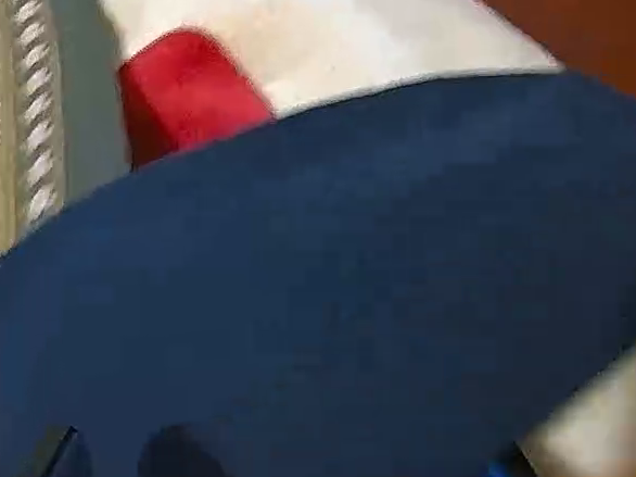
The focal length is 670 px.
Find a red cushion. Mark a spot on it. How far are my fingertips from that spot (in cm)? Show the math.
Where the fingertips would meet: at (273, 457), depth ~ 12.9 cm
Red cushion: at (191, 86), depth ~ 22.7 cm
Ahead = object depth - fingertip depth = 22.7 - 12.9 = 9.8 cm
Right of the fingertips ~ -2.8 cm
Down from the fingertips ~ -10.1 cm
Total distance = sqrt(ahead**2 + right**2 + down**2) = sqrt(9.8**2 + (-2.8)**2 + (-10.1)**2) = 14.3 cm
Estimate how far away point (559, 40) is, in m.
0.686
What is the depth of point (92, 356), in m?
0.152
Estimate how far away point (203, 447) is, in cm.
12.5
